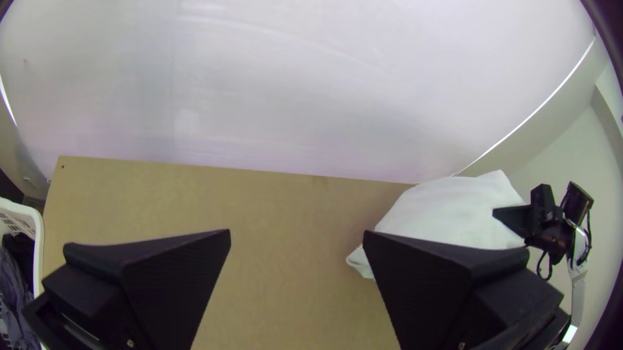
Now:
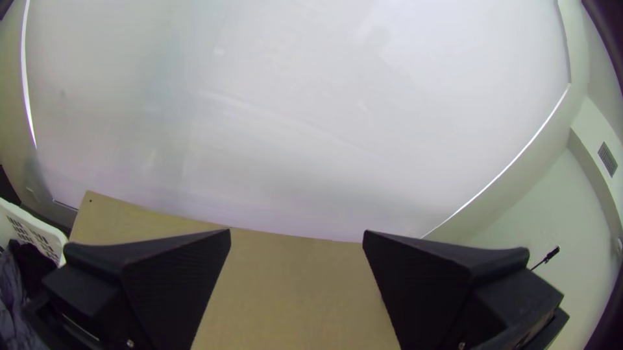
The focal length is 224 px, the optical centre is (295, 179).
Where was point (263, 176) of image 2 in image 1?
[262, 102]
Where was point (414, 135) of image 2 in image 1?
[445, 48]
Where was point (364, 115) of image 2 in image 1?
[384, 16]
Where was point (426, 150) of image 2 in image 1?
[459, 69]
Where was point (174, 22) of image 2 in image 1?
out of view
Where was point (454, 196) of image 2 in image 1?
[486, 132]
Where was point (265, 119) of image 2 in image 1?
[254, 26]
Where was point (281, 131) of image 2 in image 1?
[278, 39]
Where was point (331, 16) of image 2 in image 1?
out of view
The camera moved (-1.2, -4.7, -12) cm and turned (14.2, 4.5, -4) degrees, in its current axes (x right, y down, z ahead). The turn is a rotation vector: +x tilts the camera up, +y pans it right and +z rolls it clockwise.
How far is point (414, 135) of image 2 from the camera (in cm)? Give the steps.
Same point in image 1: (445, 48)
Lens distortion: too large to triangulate
Depth: about 55.2 cm
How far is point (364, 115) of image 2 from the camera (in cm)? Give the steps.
Same point in image 1: (384, 16)
Lens distortion: too large to triangulate
Depth: about 49.3 cm
